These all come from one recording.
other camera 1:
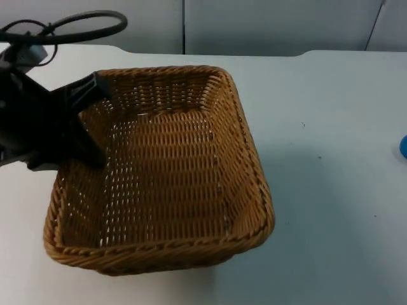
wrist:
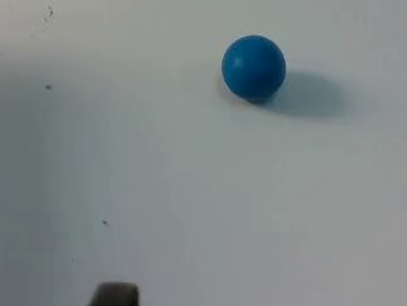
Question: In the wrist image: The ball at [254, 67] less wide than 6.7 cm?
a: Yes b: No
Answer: a

